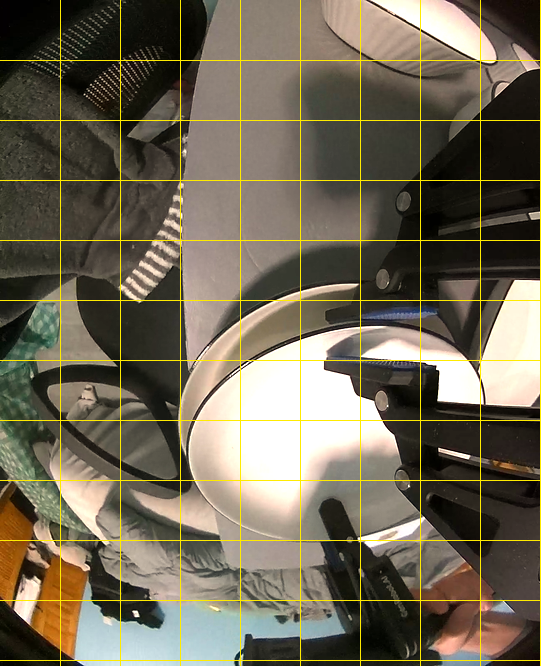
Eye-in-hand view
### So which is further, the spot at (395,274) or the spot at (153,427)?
The spot at (153,427) is further.

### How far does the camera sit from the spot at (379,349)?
Maybe 120 mm.

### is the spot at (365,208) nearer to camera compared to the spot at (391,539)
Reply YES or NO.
YES.

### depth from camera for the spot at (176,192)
260 mm.

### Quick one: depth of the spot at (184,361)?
373 mm or so.

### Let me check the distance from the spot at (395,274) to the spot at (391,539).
Around 437 mm, point to point.

